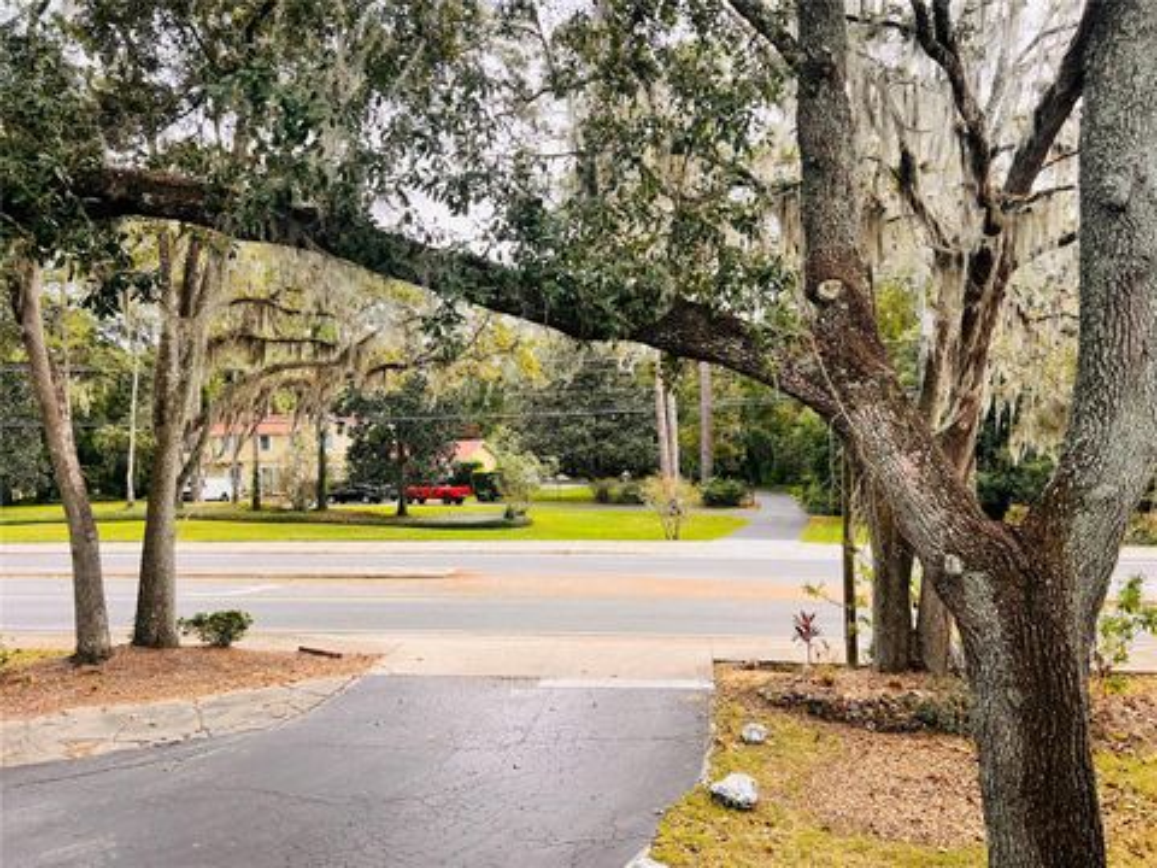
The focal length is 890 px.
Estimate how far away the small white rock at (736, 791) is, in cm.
534.8
